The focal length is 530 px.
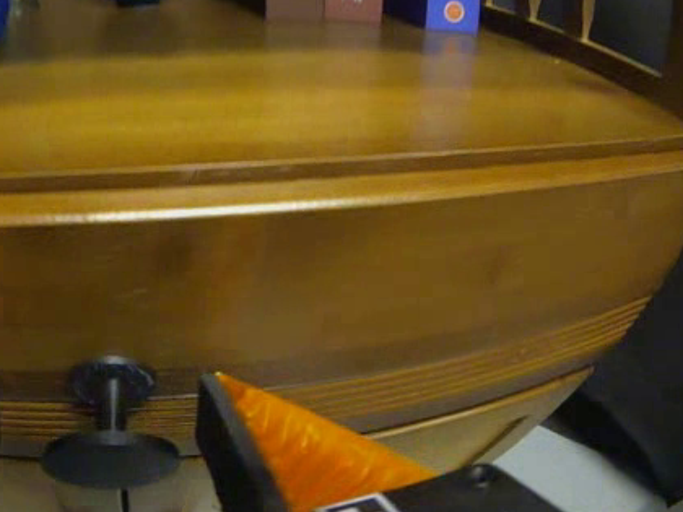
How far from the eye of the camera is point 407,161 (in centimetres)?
14.3

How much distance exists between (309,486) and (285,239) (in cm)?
6.5

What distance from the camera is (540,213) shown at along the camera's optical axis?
0.16 meters

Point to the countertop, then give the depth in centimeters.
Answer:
[277, 98], 16.7 centimeters

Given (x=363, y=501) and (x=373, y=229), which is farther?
(x=373, y=229)

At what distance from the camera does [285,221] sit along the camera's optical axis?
0.12 m

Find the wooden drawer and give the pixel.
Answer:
(113, 283)

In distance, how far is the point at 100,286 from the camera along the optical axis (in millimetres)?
117

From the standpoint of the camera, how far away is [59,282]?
0.370 ft

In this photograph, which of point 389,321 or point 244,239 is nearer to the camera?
point 244,239

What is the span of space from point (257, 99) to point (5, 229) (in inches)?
3.78

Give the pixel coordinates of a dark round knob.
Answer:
(109,428)

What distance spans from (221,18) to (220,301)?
0.22 m

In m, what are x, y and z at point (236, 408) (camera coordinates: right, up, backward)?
(-0.022, -0.042, -0.122)

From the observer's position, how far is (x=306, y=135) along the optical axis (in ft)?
0.48

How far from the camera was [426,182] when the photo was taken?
0.14m

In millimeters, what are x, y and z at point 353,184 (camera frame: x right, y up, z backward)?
(3, 20, -134)

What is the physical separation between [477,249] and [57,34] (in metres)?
0.23

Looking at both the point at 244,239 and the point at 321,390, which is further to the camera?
the point at 321,390

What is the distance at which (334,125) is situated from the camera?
153mm
